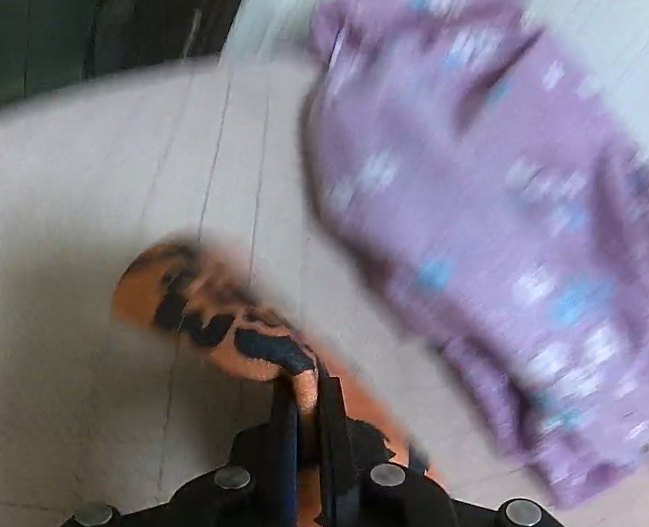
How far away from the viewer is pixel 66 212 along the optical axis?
22.2 centimetres

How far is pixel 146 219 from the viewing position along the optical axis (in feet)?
0.811

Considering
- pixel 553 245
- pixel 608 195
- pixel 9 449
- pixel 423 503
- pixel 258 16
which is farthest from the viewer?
pixel 258 16

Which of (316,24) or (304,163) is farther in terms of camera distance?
(316,24)

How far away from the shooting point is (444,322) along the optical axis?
260 millimetres

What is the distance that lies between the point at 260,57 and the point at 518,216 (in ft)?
1.030

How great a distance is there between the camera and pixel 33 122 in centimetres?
24.7

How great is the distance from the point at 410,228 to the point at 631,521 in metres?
0.381

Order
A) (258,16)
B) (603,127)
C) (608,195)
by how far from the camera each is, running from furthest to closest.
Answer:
(258,16) → (603,127) → (608,195)

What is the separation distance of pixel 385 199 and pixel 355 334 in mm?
85

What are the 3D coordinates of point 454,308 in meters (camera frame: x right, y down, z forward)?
(0.075, 0.026, 0.247)

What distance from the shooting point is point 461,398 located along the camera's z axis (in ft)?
0.929

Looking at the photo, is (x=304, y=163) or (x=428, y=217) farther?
(x=304, y=163)

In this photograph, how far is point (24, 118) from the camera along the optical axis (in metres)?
0.244

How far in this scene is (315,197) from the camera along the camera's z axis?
33.3 centimetres

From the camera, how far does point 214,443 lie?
0.190m

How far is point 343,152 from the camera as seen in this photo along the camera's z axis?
285 mm

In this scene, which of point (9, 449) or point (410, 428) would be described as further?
point (410, 428)

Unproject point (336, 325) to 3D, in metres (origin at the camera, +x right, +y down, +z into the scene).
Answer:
(0.007, 0.038, 0.270)

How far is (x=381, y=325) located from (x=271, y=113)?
211mm

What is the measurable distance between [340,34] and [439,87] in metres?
0.123

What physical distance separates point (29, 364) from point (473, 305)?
0.234 metres

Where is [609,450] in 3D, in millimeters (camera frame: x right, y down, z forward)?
(251, 159, 300)
